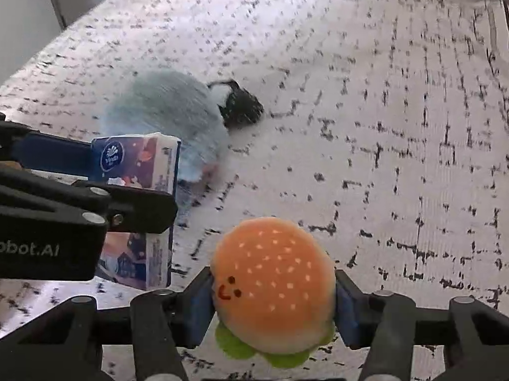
### Estimate the distance from the camera to the grey plush. [metres]
(Use skip if it's out of view.)
0.245 m or so.

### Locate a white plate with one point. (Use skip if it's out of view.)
skip

### Where in the image can you see the orange burger plush? (Use skip if it's out of view.)
(x=274, y=286)

